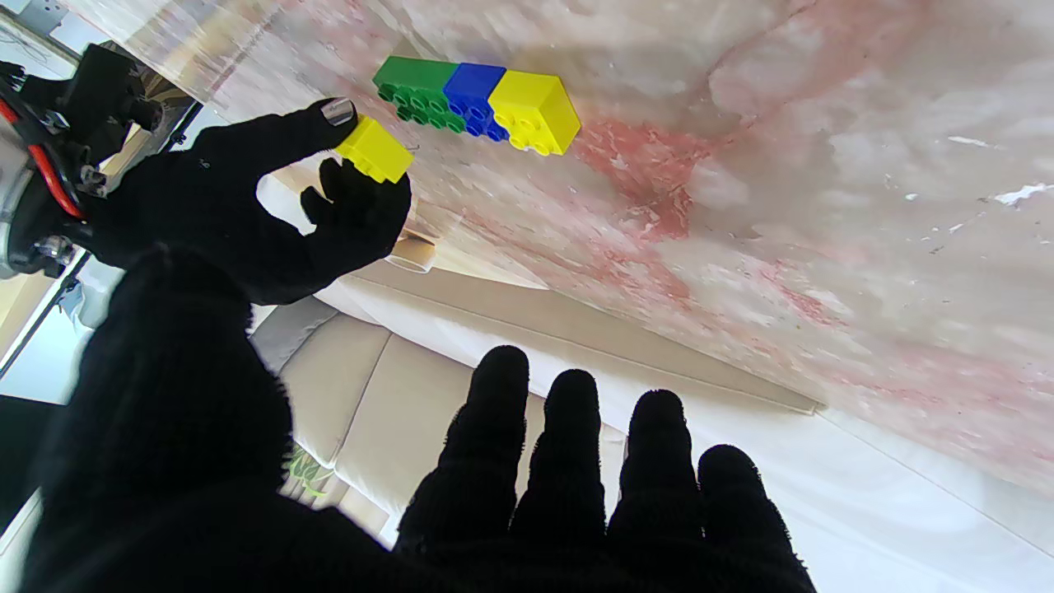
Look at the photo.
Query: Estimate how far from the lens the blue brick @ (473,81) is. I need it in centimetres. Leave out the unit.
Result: 22.0
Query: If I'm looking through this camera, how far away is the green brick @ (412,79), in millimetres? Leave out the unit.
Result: 242
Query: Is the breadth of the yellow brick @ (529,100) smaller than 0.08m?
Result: yes
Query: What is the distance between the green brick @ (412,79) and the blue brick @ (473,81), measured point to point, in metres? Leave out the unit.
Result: 0.044
